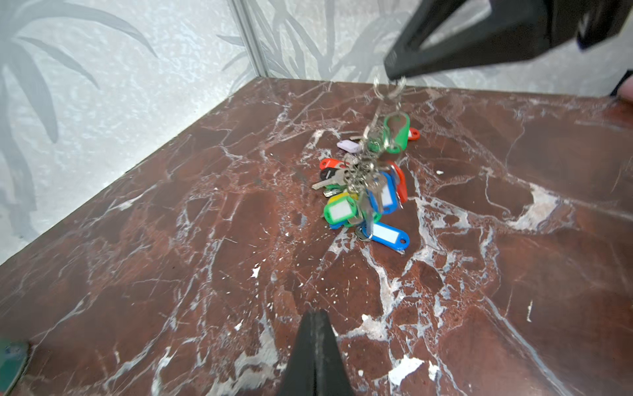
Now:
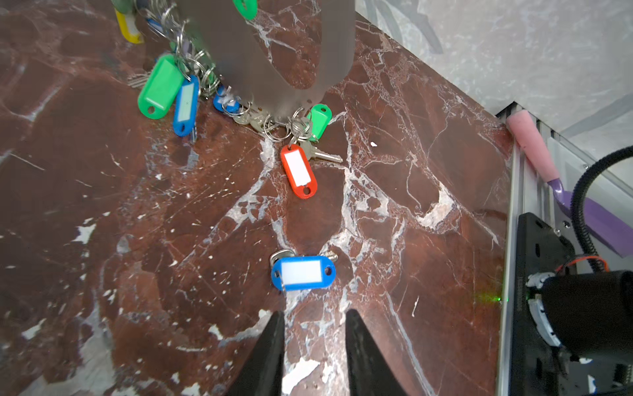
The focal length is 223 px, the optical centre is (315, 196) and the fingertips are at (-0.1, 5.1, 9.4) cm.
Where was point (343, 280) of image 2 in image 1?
[432, 288]
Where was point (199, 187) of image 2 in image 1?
[309, 235]
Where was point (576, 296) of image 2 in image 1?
out of view
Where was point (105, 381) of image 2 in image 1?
[272, 358]
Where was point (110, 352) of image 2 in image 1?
[273, 340]
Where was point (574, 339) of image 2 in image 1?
out of view
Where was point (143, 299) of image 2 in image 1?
[287, 308]
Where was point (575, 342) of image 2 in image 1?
out of view
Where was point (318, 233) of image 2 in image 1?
[400, 252]
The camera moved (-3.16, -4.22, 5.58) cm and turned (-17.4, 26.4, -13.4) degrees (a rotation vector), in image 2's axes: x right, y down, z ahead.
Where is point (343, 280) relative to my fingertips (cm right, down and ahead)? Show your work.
Same point in image 1: (432, 288)
Lens distortion: small
Without the rotation = (432, 288) rotated by (17.4, -26.4, 13.4) degrees = (304, 219)
Disparity in y = 219 − 280 = -61 px
Pixels from centre = 219 − 196 = 23 px
Depth = (focal length × move down − pixels from centre × move ahead) ÷ disparity = (223 × (-4.22) − 23 × 5.58) ÷ (-61) = (-941.06 − 128.34) ÷ (-61) = -1069.4 ÷ (-61) = 17.5 cm
Right of the camera ≈ 2.2 cm
Down from the camera ≈ 6.1 cm
From the fingertips = (right, down, depth) − fingertips = (2.2, 6.1, 17.5) − (-0.1, 5.1, 9.4) = (2.3, 1.0, 8.1) cm
If I closed now, would that point be between the fingertips? no
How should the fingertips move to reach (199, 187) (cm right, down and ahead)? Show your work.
Same point in image 1: (309, 235)
Lens distortion: small, but non-square pixels can throw off triangulation
Estimated depth ≈ 17.0 cm
Right of the camera = (x − centre x) × depth ÷ focal length = (199 − 315) × 17.0 ÷ 223 = -8.8 cm
Down from the camera = (y − centre y) × depth ÷ focal length = (187 − 196) × 17.0 ÷ 223 = -0.7 cm
From the fingertips = (right, down, depth) − fingertips = (-8.8, -0.7, 17.0) − (-0.1, 5.1, 9.4) = (-8.7, -5.8, 7.6) cm
If I closed now, would that point be between the fingertips? no
